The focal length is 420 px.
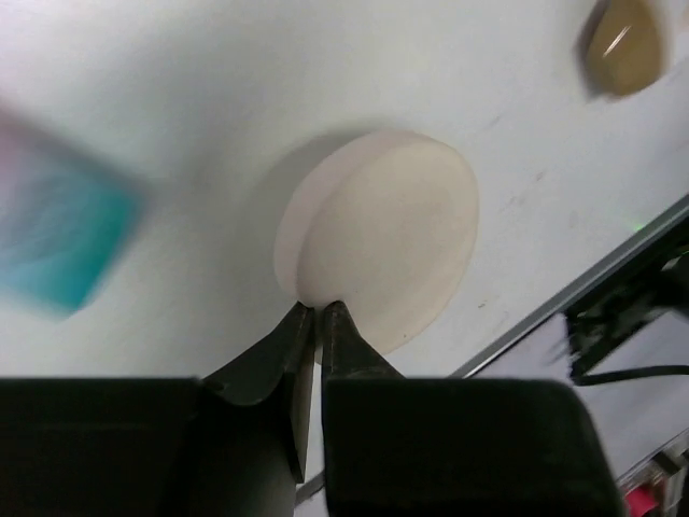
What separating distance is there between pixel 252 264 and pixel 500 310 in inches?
7.00

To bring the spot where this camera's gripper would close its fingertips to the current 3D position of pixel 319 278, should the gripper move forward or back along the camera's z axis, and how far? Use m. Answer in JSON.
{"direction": "back", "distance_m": 0.019}

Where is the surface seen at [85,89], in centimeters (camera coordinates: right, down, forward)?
(-7.9, -5.5, 13.2)

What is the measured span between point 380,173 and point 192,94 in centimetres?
7.2

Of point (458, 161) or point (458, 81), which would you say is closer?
point (458, 161)

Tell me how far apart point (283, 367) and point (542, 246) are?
23.0 centimetres

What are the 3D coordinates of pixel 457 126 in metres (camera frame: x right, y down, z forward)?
(0.056, -0.063, 0.195)

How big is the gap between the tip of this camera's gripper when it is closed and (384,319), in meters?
0.025

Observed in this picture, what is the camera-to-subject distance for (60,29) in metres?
0.123

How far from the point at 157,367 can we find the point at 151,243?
0.214ft

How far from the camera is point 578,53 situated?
20.2 cm

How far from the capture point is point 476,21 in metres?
0.173

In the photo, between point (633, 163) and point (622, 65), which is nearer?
point (622, 65)

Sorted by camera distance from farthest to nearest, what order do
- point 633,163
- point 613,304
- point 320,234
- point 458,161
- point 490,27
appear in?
point 613,304
point 633,163
point 490,27
point 458,161
point 320,234

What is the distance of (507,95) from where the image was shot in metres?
0.198

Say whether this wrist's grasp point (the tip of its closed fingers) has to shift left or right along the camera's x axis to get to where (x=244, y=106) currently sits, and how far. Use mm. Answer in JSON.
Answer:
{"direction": "left", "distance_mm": 28}

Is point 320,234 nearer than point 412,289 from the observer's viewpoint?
Yes

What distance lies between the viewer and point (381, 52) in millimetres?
164

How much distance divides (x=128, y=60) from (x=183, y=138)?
29 mm

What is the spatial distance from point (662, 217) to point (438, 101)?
23.2 centimetres

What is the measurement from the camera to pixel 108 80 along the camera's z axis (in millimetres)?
134

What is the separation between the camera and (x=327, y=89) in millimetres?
163

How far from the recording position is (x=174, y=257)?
0.567 ft

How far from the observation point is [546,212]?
0.252 m

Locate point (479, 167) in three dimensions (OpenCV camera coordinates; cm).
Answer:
(7.2, -4.8, 21.3)

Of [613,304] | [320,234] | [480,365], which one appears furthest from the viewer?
[613,304]

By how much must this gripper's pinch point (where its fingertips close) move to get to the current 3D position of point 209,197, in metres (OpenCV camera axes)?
(-0.045, -0.042, 0.016)
